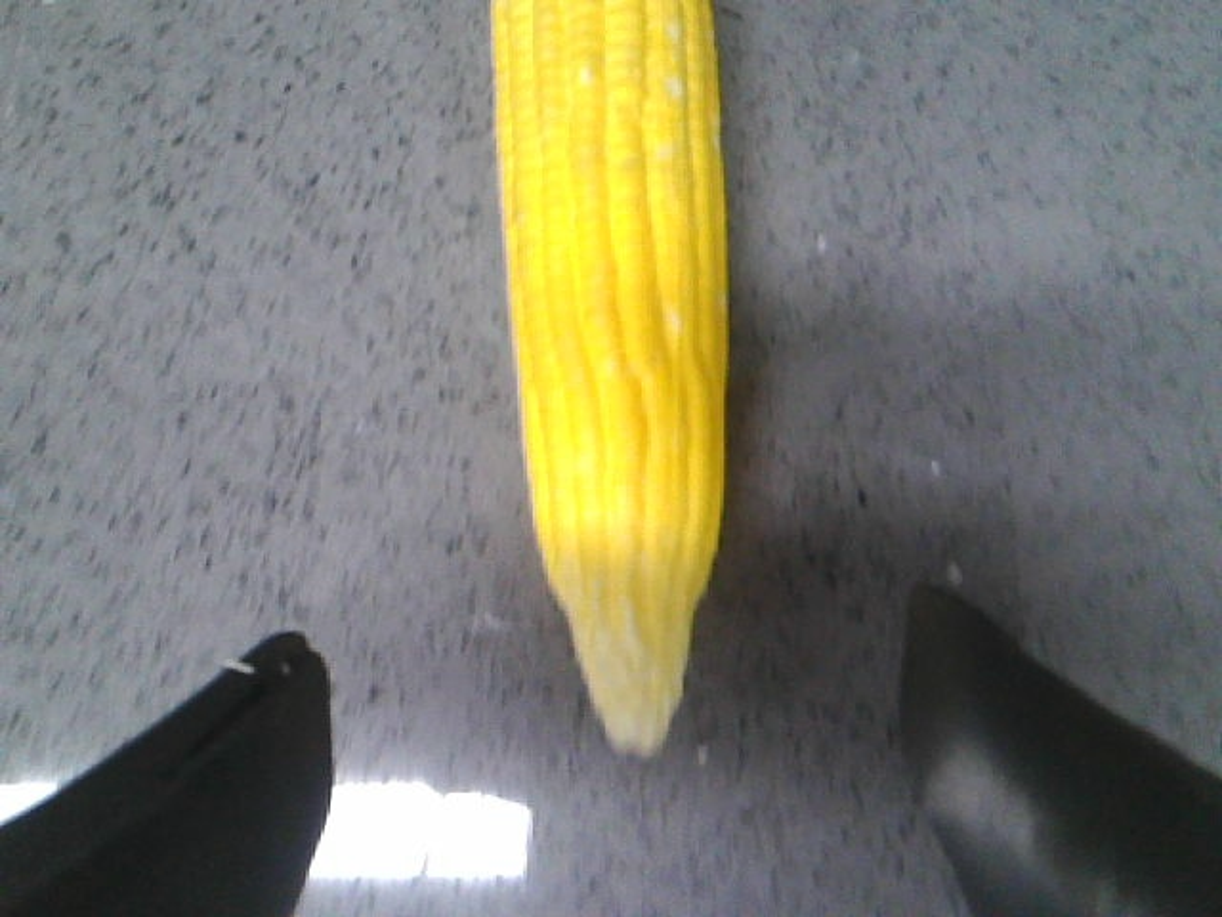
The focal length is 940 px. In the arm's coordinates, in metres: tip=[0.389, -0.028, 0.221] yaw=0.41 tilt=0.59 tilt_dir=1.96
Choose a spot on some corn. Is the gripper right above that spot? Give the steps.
Corn: at (608, 109)
Where the gripper would land: (623, 679)
Gap right in the image ≈ -0.001 m
Gap up in the image ≈ 0.114 m
Image right, in the arm's axes = (cos(yaw), sin(yaw)) = (cos(0.41), sin(0.41)) = (0.917, 0.399)
Image up, in the arm's axes = (-sin(yaw), cos(yaw)) = (-0.399, 0.917)
Move = gap right · image right + gap up · image up = -0.001 · (0.917, 0.399) + 0.114 · (-0.399, 0.917) = (-0.046, 0.104) m
New position = tip + move = (0.389, -0.028) + (-0.046, 0.104) = (0.343, 0.076) m
Distance to move = √((-0.046)² + 0.104²) = 0.114 m
Lined up (within 0.02 m)? 0.114 ≥ 0.02, so no
